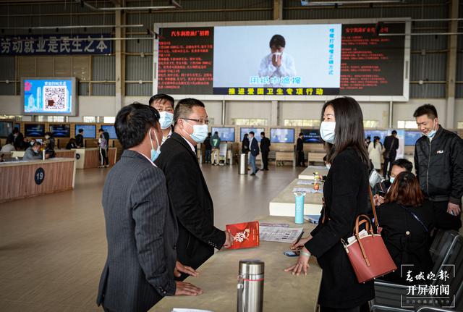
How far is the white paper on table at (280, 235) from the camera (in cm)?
258.0
